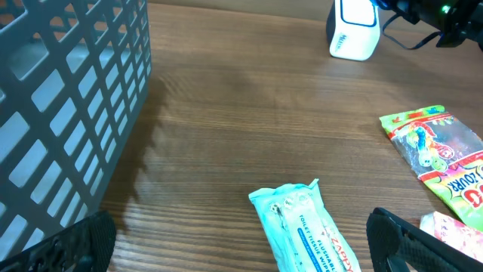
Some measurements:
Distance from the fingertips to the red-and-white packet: 290 mm.
